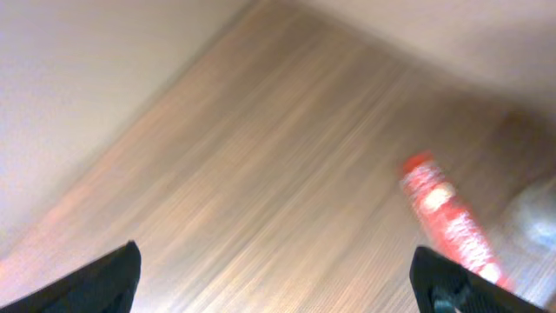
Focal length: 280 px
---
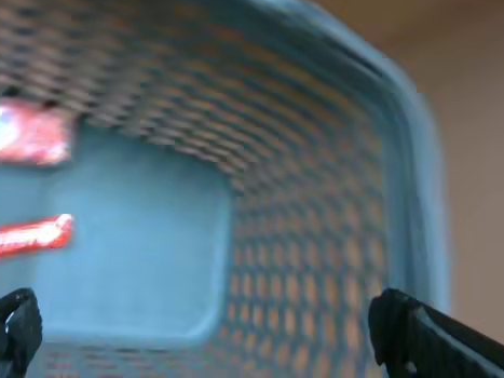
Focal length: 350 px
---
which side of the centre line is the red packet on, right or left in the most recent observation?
Left.
